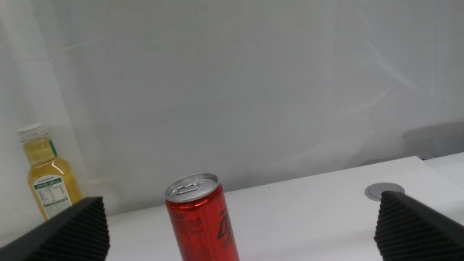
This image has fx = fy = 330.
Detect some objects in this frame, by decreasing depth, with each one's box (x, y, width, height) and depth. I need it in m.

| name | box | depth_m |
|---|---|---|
| yellow juice bottle | [18, 123, 65, 97] | 0.537 |
| red soda can | [165, 173, 74, 88] | 0.292 |

